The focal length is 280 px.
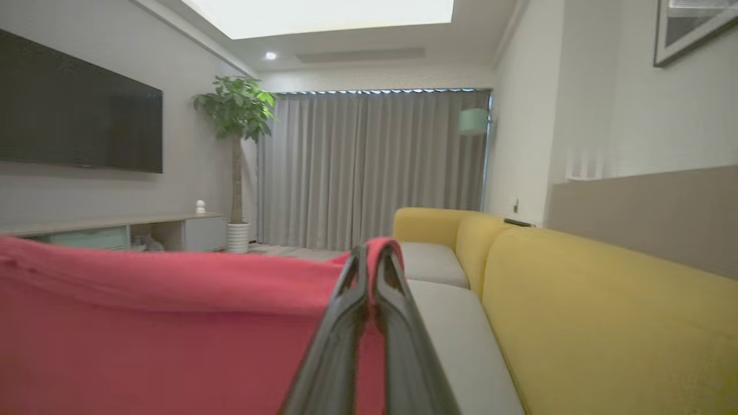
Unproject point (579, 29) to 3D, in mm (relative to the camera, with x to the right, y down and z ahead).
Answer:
(1034, -996, 1346)

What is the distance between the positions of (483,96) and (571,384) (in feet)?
10.99

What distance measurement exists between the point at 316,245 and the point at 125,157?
7.060ft

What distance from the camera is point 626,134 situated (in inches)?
48.82

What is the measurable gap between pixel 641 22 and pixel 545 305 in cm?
141.6

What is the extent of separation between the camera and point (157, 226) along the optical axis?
2408mm

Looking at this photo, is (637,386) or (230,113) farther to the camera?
(230,113)

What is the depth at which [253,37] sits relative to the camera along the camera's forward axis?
2813 mm

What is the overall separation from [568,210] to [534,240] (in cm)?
46.0

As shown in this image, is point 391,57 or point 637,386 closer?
point 637,386

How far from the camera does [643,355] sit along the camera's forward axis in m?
0.37

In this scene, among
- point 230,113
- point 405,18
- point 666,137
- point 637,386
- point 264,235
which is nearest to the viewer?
point 637,386

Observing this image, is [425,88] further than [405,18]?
Yes

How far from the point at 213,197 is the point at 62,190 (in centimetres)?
135.4

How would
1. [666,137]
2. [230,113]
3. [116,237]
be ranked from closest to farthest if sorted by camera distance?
[666,137] < [116,237] < [230,113]

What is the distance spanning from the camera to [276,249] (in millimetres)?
3499

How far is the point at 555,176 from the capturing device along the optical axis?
4.707ft

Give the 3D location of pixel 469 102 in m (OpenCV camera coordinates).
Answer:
(1.133, -1.457, 3.216)

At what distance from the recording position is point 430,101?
329.6cm

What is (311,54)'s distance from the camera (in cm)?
313.9

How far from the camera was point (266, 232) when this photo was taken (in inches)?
152.24

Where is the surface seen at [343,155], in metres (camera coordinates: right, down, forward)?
(-0.320, -0.941, 3.570)

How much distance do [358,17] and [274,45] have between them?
3.475 ft
